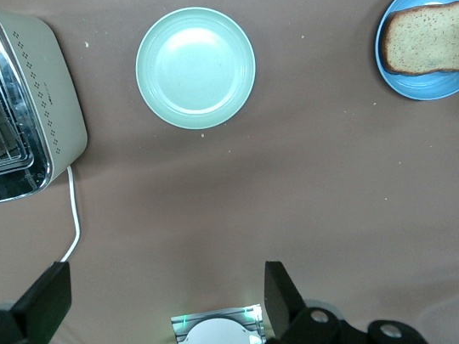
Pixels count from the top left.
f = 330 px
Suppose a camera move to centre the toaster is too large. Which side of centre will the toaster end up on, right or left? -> Right.
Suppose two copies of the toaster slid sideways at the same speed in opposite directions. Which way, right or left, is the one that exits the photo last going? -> Right.
